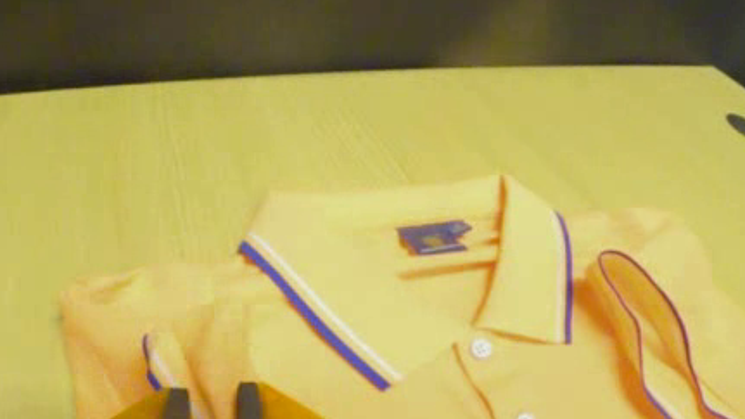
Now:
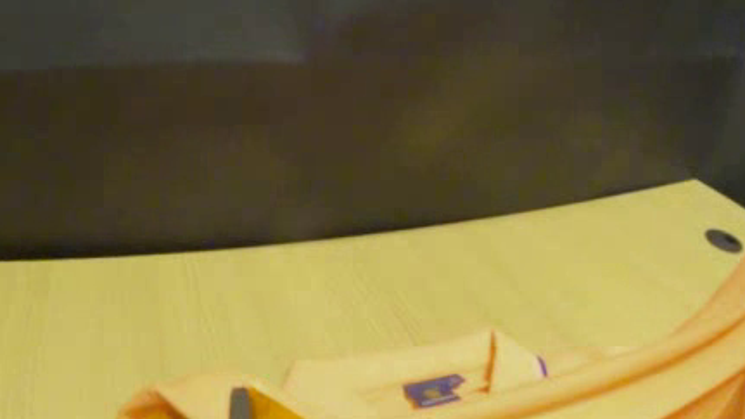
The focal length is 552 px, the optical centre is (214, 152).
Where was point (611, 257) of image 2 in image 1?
[627, 121]
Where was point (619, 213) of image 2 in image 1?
[633, 83]
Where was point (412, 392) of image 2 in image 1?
[408, 237]
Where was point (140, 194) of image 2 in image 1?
[104, 20]
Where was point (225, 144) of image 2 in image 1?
out of view
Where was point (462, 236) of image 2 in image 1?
[464, 84]
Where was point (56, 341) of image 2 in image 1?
[4, 177]
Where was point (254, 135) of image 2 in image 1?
out of view
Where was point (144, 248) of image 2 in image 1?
[111, 84]
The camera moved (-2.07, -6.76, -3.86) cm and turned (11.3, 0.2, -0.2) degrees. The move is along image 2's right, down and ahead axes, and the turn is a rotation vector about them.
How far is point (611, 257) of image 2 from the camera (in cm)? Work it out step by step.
In image 1: (627, 121)
Lens distortion: too large to triangulate
Depth by eye: about 42.7 cm
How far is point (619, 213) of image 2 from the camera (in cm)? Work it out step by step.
In image 1: (633, 83)
Lens distortion: too large to triangulate
Depth by eye: about 50.0 cm
